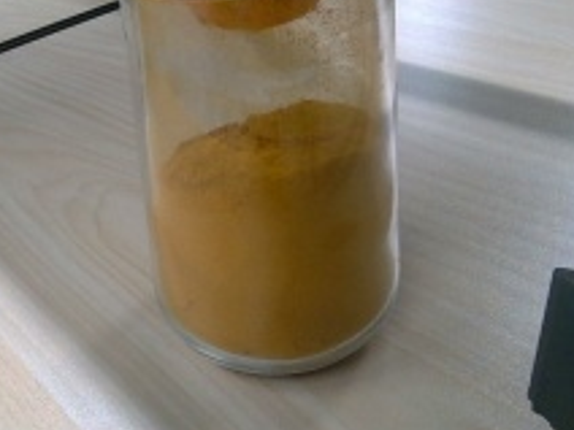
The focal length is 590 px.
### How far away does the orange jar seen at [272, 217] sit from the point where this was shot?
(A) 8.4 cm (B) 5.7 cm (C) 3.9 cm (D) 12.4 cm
D

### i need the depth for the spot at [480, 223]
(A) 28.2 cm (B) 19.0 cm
B

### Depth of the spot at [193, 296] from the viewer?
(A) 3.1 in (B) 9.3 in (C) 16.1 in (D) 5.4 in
D

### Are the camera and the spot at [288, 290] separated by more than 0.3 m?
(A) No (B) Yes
A

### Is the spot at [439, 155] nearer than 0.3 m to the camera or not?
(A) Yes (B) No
A

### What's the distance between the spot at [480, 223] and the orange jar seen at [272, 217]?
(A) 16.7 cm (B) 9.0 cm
B

